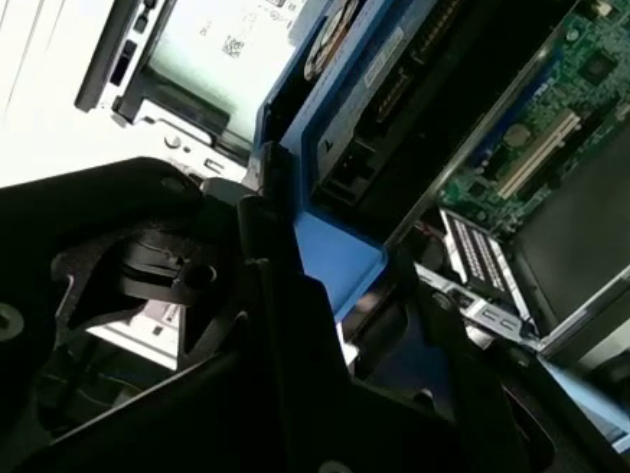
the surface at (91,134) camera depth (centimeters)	50.2
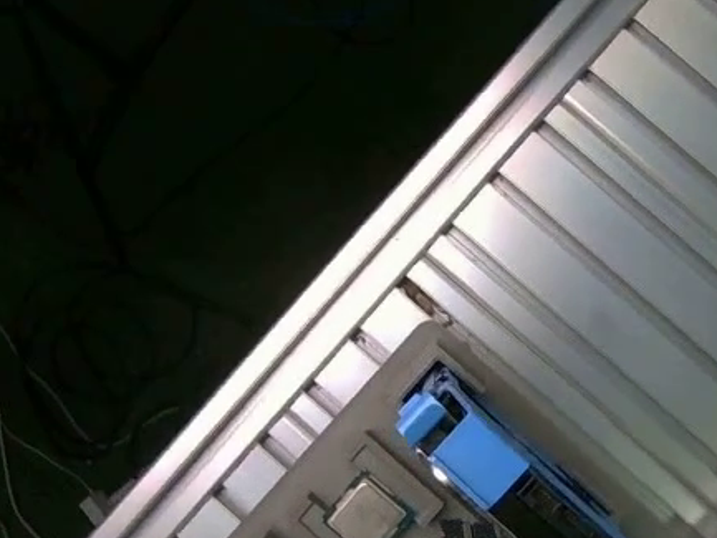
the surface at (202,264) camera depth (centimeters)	124.7
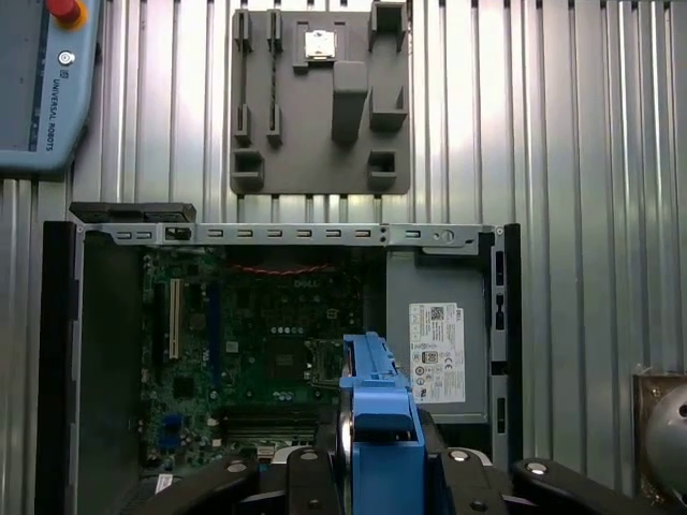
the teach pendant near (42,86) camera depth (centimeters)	45.8
